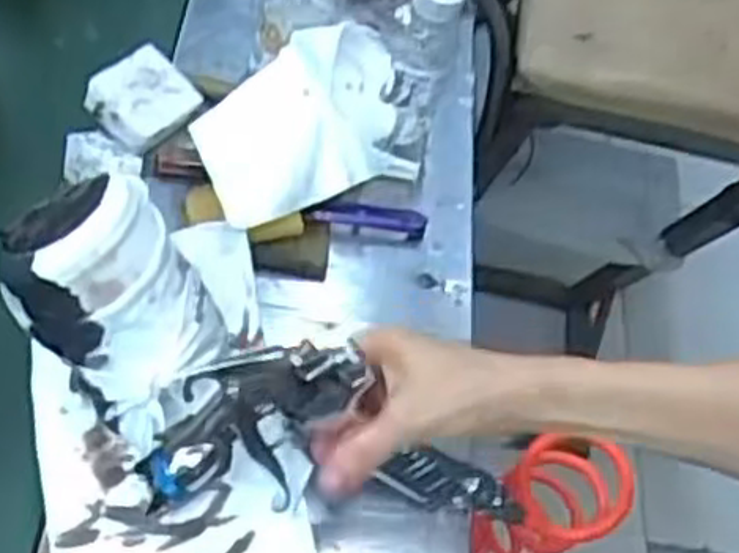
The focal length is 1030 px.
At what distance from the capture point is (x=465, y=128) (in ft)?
2.61

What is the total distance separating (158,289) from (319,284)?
6.50 inches

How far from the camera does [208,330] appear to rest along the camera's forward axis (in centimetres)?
55.5

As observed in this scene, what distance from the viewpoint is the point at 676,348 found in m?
1.90

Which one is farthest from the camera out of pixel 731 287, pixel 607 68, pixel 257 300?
pixel 731 287

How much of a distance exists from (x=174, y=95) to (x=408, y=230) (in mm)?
187

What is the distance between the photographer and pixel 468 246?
71.6 cm

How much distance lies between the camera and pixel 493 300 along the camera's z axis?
172.4 centimetres

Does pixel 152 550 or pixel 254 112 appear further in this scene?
pixel 254 112

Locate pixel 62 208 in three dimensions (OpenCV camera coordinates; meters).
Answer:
(-0.160, -0.035, 0.526)

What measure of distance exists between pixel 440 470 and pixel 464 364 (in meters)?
0.07

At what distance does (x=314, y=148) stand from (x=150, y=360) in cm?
21.0

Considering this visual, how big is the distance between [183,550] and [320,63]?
32.4cm

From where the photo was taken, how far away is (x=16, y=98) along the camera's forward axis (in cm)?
79.6

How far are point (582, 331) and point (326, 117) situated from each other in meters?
1.11

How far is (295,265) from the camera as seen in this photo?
26.64 inches

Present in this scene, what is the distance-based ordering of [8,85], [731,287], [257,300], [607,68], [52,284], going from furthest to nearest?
[731,287] → [607,68] → [8,85] → [257,300] → [52,284]

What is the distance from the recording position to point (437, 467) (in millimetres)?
586

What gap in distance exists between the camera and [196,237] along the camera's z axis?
25.64 inches

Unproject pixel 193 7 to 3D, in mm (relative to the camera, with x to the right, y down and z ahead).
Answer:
(-138, -212, 790)

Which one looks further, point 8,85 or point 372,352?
point 8,85

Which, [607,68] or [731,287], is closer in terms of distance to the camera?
[607,68]

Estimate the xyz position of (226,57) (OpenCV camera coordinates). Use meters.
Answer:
(-0.109, -0.168, 0.774)
